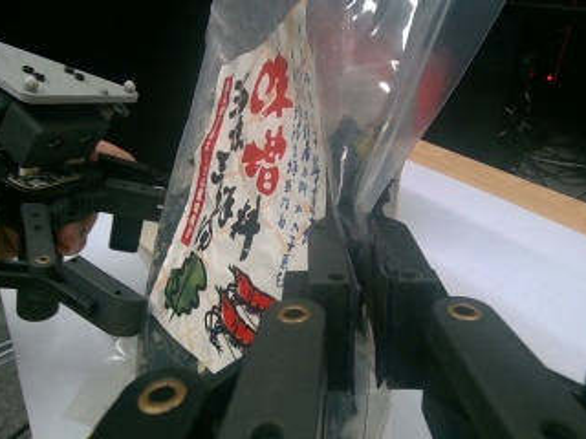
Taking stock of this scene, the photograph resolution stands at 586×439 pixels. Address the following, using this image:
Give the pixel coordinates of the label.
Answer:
(253,200)

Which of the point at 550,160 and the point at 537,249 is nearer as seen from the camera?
the point at 537,249

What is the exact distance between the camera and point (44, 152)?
0.216 m

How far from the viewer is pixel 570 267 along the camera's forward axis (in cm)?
36.5

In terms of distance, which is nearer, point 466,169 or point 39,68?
point 39,68

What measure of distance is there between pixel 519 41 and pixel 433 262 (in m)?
1.458

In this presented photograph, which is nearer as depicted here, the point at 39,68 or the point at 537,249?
the point at 39,68

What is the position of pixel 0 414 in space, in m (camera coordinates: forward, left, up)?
(1.067, 0.744, -0.500)

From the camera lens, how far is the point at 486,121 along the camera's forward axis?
1.586 metres

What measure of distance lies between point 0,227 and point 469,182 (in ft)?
1.657

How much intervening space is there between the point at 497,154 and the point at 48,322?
1.769 m

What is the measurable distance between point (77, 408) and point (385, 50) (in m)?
0.336

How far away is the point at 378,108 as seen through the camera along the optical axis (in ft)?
0.313

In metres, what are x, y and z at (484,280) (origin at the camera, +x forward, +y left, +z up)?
(0.365, -0.182, -0.058)

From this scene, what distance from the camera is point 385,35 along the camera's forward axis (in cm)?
9.8

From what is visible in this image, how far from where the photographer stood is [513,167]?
170.6 centimetres

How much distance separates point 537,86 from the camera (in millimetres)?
1744

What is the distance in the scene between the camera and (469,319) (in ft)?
0.207
